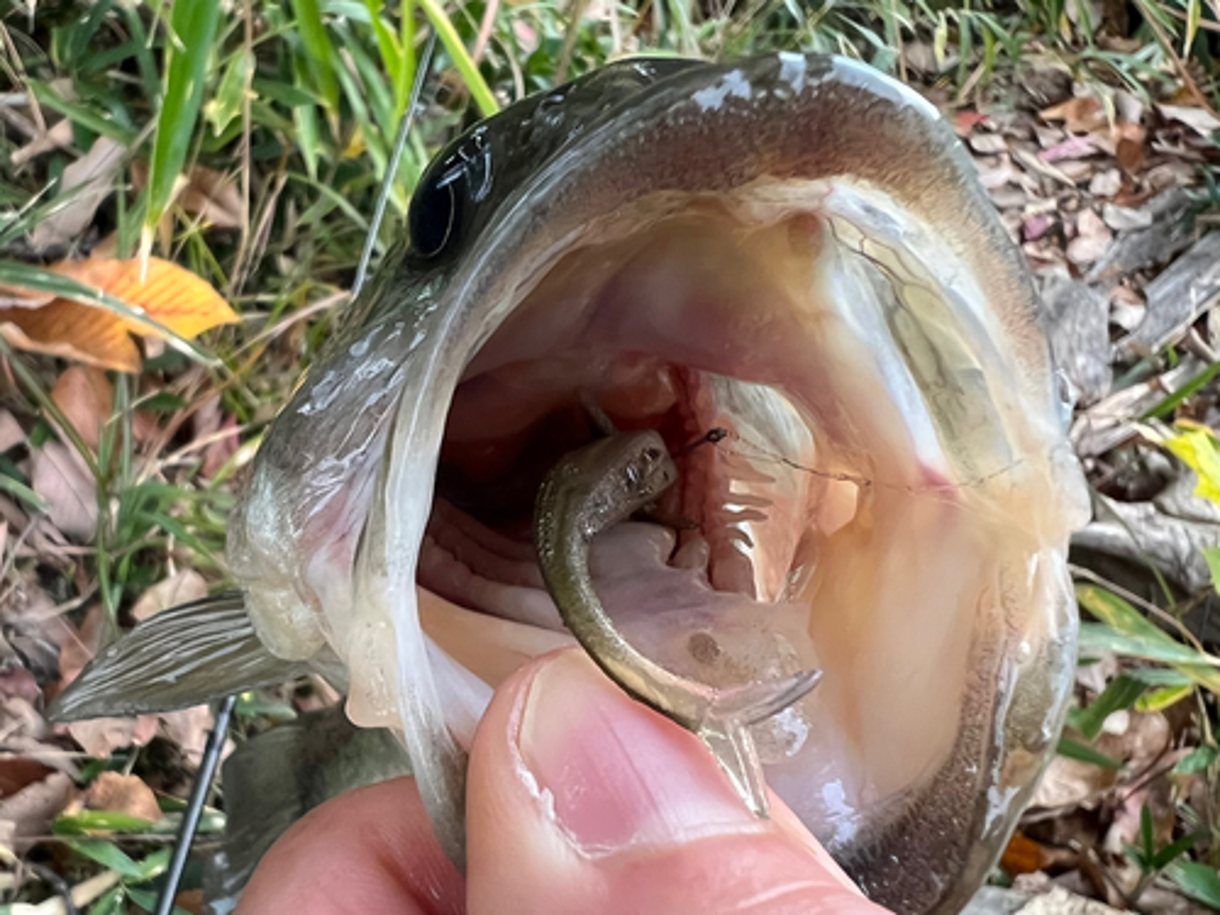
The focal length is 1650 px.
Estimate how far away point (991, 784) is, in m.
0.109
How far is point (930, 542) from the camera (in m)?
0.112
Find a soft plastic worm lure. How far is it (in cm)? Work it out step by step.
Position in the image: (569, 584)
Edges: (564, 457), (764, 813)
Apparent size = sqrt((764 - 564)**2 + (813 - 457)**2) = 408 px
Physical size ~ 2.8 cm
Depth = focal length * physical size / apparent size = 1650 * 2.8 / 408 = 11.3 cm
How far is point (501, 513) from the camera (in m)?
0.139
